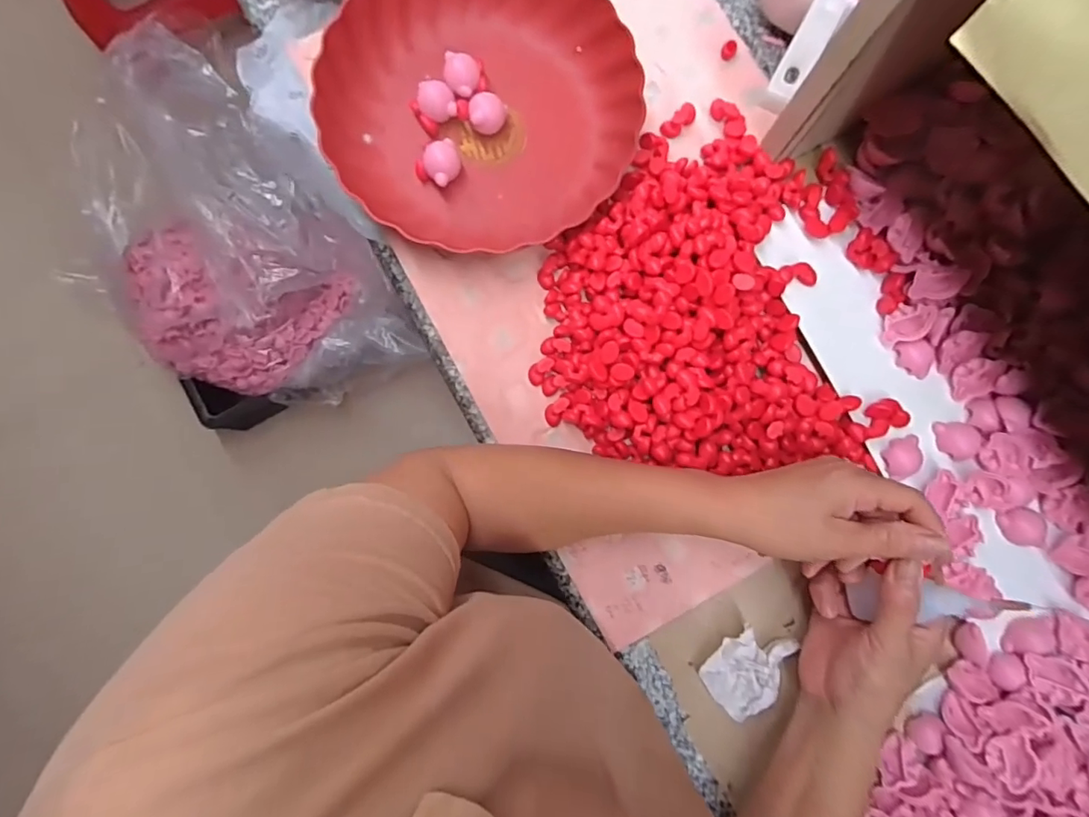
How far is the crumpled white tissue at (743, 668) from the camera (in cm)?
39.4
